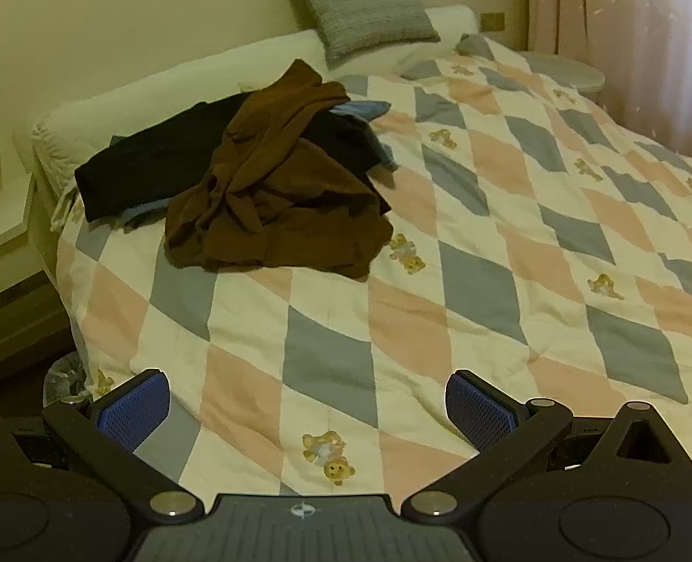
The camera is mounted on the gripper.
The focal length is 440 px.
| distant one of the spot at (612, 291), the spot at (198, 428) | The spot at (612, 291) |
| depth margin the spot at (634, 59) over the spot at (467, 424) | 120 cm |
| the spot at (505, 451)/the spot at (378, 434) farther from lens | The spot at (378, 434) |
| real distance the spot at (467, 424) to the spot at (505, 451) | 5 cm |
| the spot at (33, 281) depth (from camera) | 109 cm |
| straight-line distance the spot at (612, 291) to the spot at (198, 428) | 66 cm |
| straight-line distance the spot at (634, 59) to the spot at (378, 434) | 177 cm |
